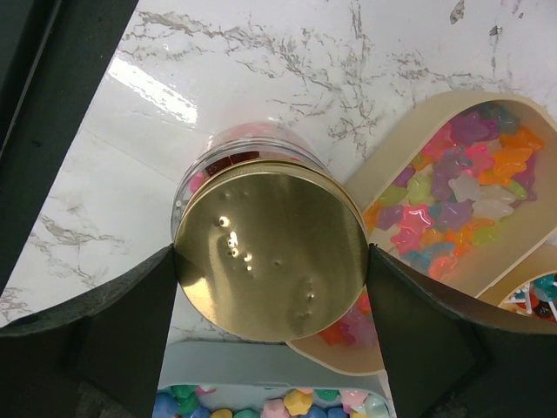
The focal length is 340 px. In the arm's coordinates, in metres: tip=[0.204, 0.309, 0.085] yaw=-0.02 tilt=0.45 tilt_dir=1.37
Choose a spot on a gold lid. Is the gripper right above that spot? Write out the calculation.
Gold lid: at (270, 248)
Spot straight below the gripper: (272, 257)
Error right in the picture ~ -0.002 m
Error up in the picture ~ 0.012 m
Picture right, in the arm's axes = (cos(yaw), sin(yaw)) = (cos(-0.02), sin(-0.02)) = (1.000, -0.020)
Picture up, in the arm's axes = (-sin(yaw), cos(yaw)) = (0.020, 1.000)
Move = error right * picture right + error up * picture up = -0.002 * (1.000, -0.020) + 0.012 * (0.020, 1.000) = (-0.002, 0.012) m
Target = tip + move = (0.204, 0.309) + (-0.002, 0.012) = (0.202, 0.321) m
Distance to move = sqrt((-0.002)**2 + 0.012**2) = 0.012 m
Lined up (within 0.02 m)? 0.012 < 0.02, so yes
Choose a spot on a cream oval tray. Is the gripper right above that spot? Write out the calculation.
Cream oval tray: at (410, 147)
Spot straight below the gripper: (272, 257)
Error right in the picture ~ 0.072 m
Error up in the picture ~ 0.038 m
Picture right, in the arm's axes = (cos(yaw), sin(yaw)) = (cos(-0.02), sin(-0.02)) = (1.000, -0.020)
Picture up, in the arm's axes = (-sin(yaw), cos(yaw)) = (0.020, 1.000)
Move = error right * picture right + error up * picture up = 0.072 * (1.000, -0.020) + 0.038 * (0.020, 1.000) = (0.073, 0.037) m
Target = tip + move = (0.204, 0.309) + (0.073, 0.037) = (0.277, 0.346) m
Distance to move = sqrt(0.073**2 + 0.037**2) = 0.082 m
Lined up (within 0.02 m)? 0.082 >= 0.02, so no
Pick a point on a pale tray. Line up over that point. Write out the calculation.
Pale tray: at (260, 367)
Spot straight below the gripper: (272, 257)
Error right in the picture ~ -0.007 m
Error up in the picture ~ -0.122 m
Picture right, in the arm's axes = (cos(yaw), sin(yaw)) = (cos(-0.02), sin(-0.02)) = (1.000, -0.020)
Picture up, in the arm's axes = (-sin(yaw), cos(yaw)) = (0.020, 1.000)
Move = error right * picture right + error up * picture up = -0.007 * (1.000, -0.020) + (-0.122) * (0.020, 1.000) = (-0.009, -0.122) m
Target = tip + move = (0.204, 0.309) + (-0.009, -0.122) = (0.195, 0.187) m
Distance to move = sqrt((-0.009)**2 + (-0.122)**2) = 0.122 m
Lined up before moving (within 0.02 m)? 0.122 >= 0.02, so no
